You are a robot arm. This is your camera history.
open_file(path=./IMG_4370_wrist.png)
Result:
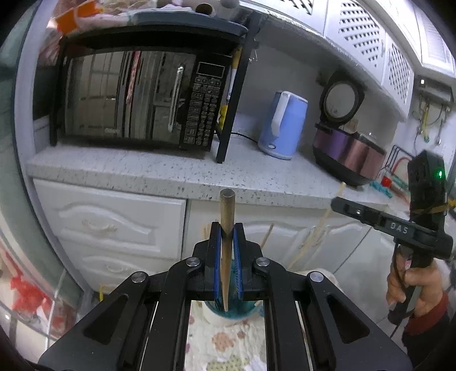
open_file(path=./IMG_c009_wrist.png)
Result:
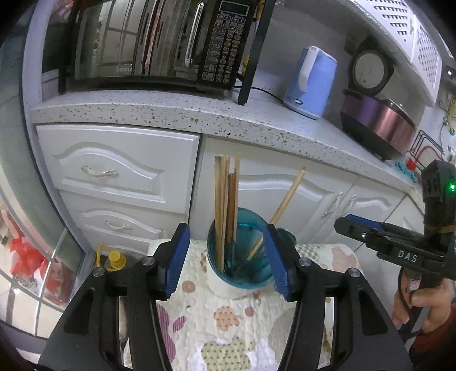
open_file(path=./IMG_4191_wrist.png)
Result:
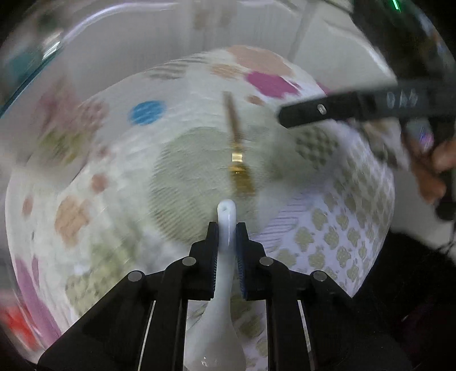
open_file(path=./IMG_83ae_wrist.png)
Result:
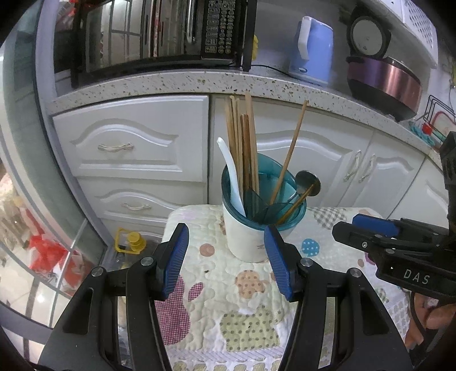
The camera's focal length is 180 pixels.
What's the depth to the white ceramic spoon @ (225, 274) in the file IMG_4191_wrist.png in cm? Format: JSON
{"result_cm": 11.6}
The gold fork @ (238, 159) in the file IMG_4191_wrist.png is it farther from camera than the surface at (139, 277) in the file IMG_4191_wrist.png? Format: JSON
{"result": true}
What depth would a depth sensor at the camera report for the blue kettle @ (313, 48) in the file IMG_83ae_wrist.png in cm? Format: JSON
{"result_cm": 37.8}
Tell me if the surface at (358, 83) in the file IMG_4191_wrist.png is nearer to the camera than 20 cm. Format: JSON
{"result": false}
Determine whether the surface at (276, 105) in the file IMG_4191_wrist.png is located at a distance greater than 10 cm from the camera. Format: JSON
{"result": true}
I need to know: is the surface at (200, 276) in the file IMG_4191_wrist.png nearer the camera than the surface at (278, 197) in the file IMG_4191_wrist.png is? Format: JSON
{"result": true}
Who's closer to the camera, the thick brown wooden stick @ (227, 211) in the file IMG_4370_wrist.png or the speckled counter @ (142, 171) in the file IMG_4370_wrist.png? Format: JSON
{"result": "thick brown wooden stick"}
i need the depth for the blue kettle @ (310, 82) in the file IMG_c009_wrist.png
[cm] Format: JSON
{"result_cm": 43.4}
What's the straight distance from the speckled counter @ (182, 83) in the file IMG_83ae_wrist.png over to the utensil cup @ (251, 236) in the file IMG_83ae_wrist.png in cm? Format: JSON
{"result_cm": 28.1}
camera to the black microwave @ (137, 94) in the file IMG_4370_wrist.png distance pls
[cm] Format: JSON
{"result_cm": 32.1}
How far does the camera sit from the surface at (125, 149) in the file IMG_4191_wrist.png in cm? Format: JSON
{"result_cm": 15.0}
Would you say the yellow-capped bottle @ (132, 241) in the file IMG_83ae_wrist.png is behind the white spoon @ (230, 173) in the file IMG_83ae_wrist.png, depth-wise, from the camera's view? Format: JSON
{"result": true}
